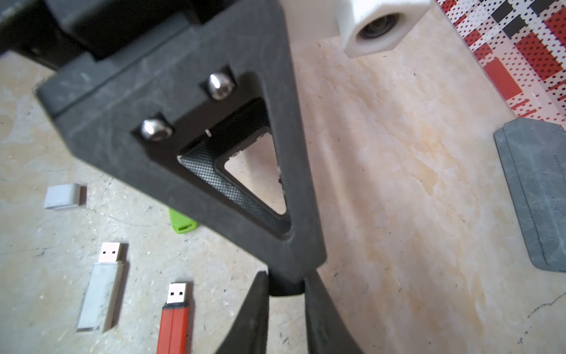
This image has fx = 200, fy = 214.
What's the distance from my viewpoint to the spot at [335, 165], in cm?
21.1 cm
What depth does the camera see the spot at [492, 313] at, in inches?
7.6 in
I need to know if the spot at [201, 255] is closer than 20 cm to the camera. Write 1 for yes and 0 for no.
1
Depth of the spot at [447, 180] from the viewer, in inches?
9.1 in
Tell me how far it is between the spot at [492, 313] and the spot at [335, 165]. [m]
0.201 m
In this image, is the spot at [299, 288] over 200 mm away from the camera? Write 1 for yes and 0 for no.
0
